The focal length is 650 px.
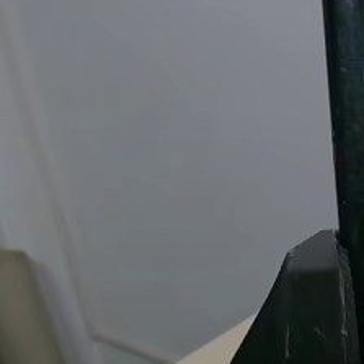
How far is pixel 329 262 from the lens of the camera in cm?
8.1

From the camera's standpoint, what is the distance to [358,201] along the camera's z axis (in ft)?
0.282

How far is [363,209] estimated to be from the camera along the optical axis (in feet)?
0.281

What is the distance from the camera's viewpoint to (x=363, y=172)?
0.086m
